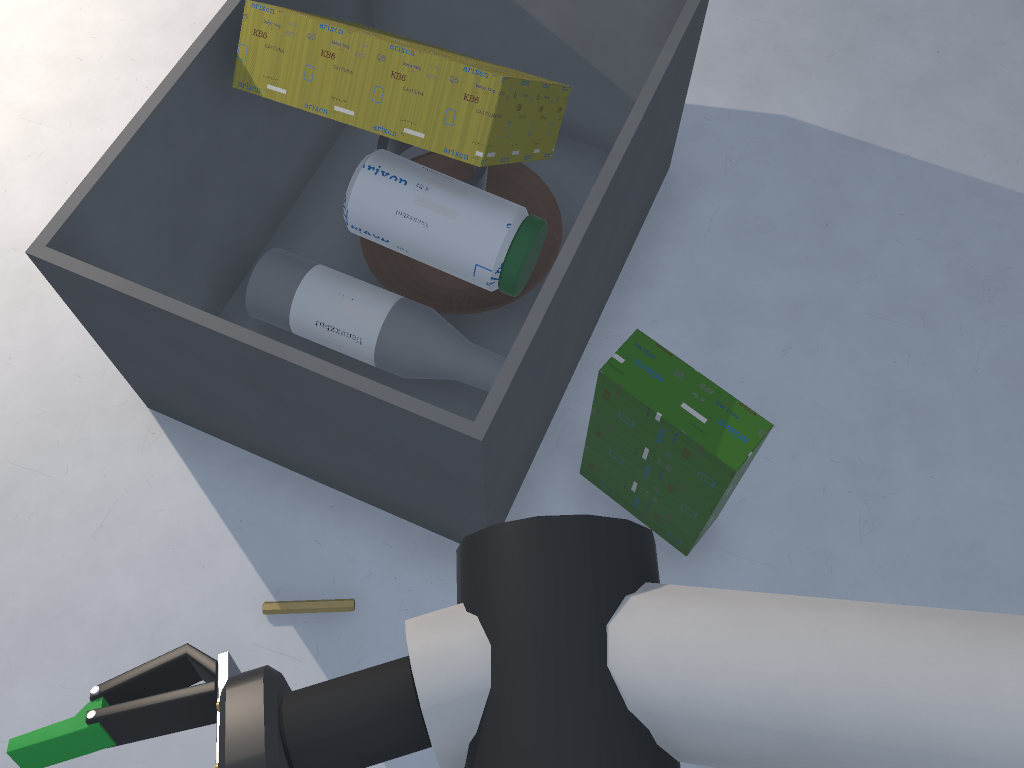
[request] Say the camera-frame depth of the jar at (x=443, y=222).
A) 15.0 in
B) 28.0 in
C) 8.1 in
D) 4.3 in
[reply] B
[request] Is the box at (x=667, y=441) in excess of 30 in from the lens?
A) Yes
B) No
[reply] B
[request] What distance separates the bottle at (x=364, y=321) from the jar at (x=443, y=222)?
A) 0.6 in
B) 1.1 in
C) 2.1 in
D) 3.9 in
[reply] D
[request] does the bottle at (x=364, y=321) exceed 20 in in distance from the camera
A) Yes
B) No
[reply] A
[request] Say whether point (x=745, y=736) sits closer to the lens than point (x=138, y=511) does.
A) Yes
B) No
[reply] A
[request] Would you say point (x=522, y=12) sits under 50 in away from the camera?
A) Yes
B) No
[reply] A
